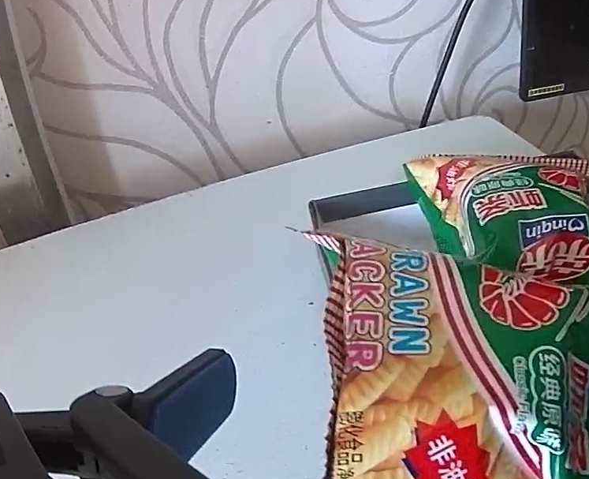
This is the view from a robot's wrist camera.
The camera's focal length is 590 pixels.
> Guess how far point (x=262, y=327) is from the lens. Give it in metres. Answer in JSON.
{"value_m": 0.313}
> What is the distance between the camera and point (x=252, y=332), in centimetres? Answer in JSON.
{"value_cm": 31.1}
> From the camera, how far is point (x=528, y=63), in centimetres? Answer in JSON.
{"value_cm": 49.6}
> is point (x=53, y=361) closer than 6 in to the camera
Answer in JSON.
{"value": false}
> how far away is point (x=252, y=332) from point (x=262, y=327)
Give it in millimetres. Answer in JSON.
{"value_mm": 6}
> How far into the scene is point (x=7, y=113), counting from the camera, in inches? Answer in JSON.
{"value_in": 16.8}
